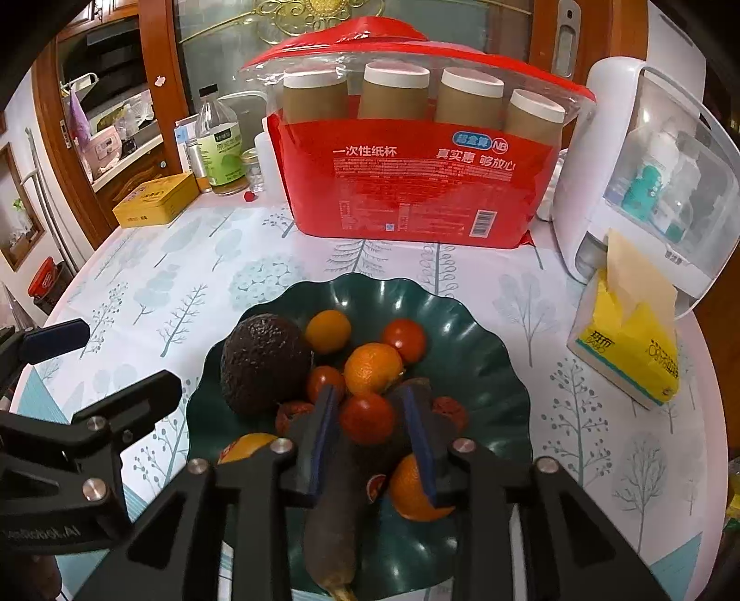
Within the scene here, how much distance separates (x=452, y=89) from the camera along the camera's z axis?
0.548 feet

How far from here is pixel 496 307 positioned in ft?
0.835

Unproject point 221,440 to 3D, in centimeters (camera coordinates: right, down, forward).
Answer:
(-10.5, 8.6, 16.5)

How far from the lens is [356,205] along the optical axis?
269 millimetres

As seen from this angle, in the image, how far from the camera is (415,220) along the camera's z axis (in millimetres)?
281

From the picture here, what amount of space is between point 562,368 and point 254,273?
1.059 ft

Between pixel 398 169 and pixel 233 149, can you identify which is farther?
pixel 233 149

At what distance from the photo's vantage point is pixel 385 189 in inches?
9.75

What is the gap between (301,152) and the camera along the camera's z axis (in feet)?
0.701

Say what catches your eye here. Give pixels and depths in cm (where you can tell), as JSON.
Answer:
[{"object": "nearly full green fruit plate", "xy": [481, 370], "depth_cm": 19.7}, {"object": "cherry tomato", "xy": [367, 418]}]

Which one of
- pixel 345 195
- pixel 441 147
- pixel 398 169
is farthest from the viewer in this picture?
pixel 345 195

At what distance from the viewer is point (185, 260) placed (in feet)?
0.998

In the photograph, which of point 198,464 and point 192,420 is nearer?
point 198,464

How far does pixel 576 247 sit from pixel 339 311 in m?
0.265

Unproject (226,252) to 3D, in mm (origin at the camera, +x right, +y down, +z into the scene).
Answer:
(-177, -81, 309)

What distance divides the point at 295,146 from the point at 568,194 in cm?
30.8

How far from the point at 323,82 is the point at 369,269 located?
18.7 centimetres

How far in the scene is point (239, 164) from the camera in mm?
372
